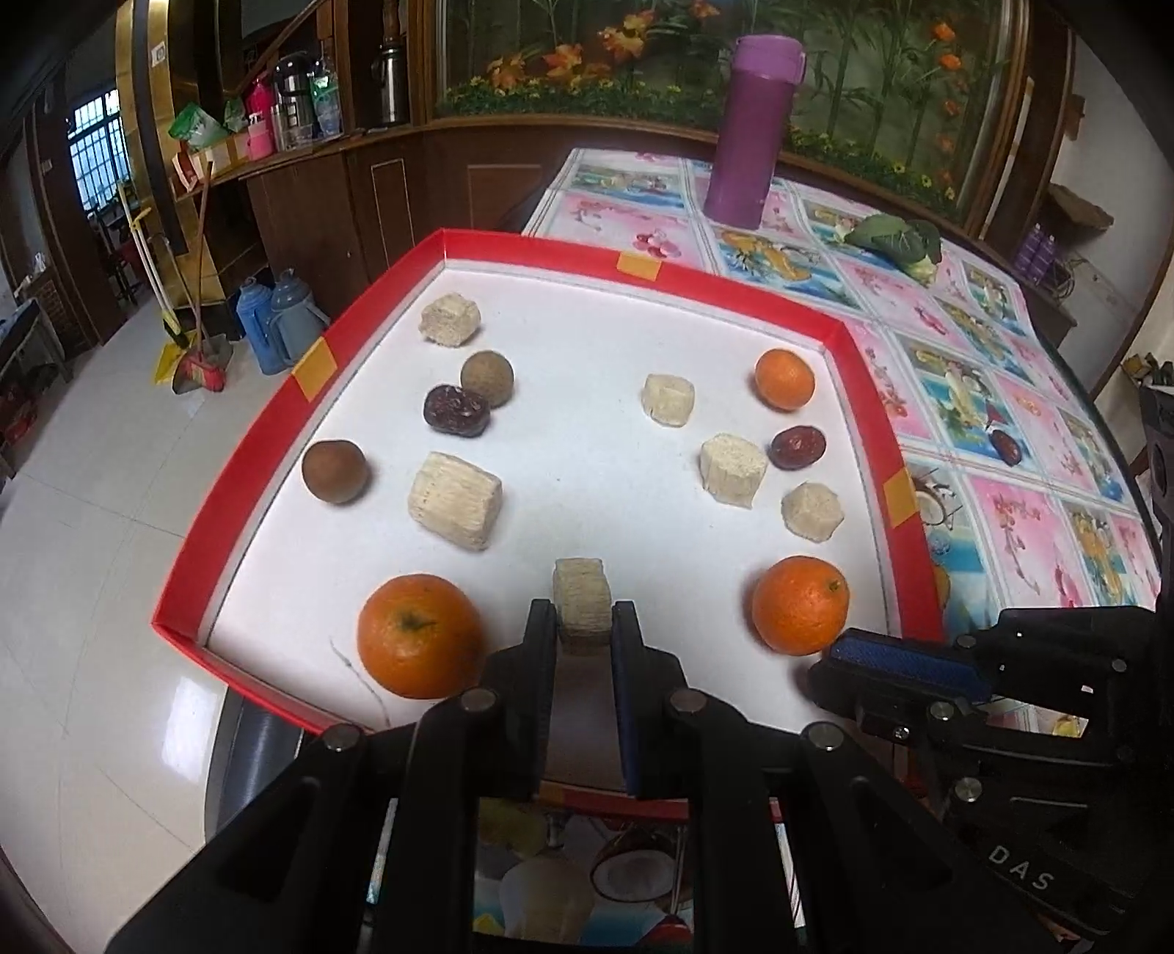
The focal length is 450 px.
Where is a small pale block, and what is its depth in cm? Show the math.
Location: (454, 498)
Opposite edges: (439, 535), (473, 465)
Size in pixels = sqrt((473 - 439)**2 + (535 - 465)**2) = 78 px
Actual size ~ 2.4 cm
Depth = focal length * actual size / size in pixels = 450 * 2.4 / 78 = 13.8 cm
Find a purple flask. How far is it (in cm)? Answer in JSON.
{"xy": [743, 124], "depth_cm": 29.5}
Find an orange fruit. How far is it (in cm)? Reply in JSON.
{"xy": [800, 597], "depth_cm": 12.1}
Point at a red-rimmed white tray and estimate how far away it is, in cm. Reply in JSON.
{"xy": [275, 571], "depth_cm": 13.3}
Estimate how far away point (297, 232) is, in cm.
105.6
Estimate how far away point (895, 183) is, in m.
0.900
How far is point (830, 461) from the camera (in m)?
0.196
